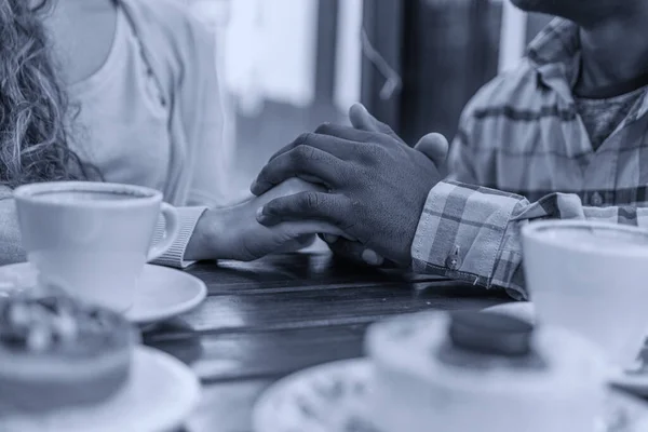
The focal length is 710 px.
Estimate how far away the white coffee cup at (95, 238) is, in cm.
60.0
